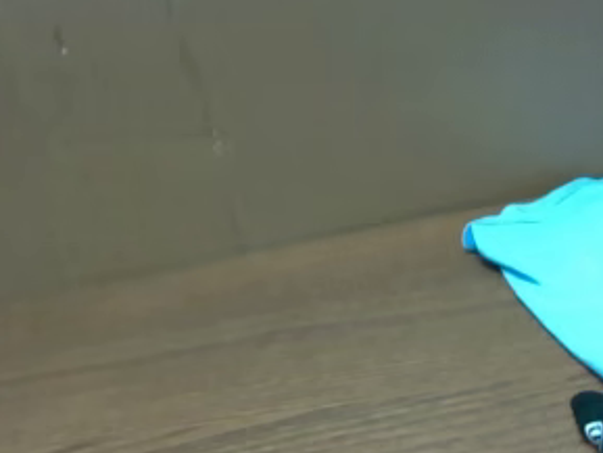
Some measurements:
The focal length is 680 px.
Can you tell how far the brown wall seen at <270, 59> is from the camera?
56.8 centimeters
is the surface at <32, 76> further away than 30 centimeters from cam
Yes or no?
yes
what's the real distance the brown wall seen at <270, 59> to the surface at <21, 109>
22.2 centimeters
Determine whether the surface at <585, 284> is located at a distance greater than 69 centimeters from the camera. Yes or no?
no
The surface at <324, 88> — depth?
57.8 centimeters
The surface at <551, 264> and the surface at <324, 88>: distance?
23.5 centimeters
